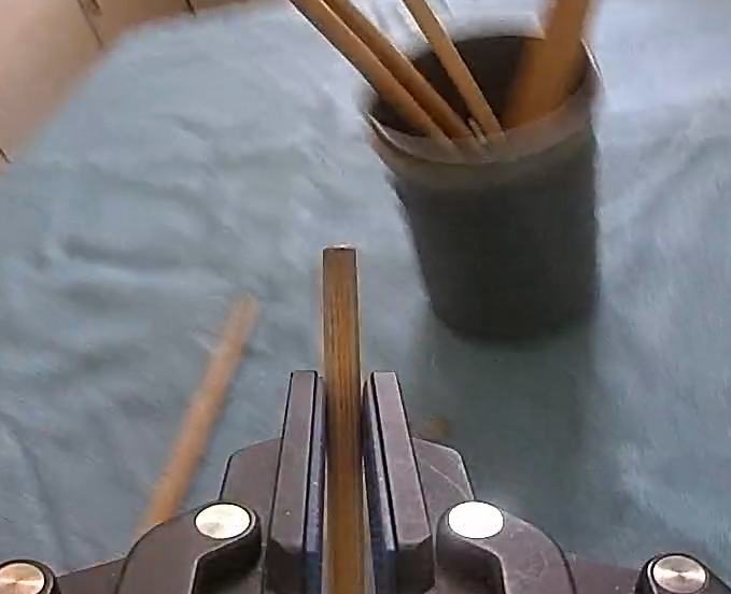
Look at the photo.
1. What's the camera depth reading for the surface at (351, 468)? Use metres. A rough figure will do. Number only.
0.12
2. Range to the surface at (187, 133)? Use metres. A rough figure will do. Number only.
0.44
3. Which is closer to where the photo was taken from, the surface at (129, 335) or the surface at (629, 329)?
surface at (629, 329)
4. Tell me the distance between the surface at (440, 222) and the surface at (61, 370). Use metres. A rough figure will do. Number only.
0.21
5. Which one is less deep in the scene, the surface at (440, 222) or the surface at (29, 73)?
surface at (440, 222)
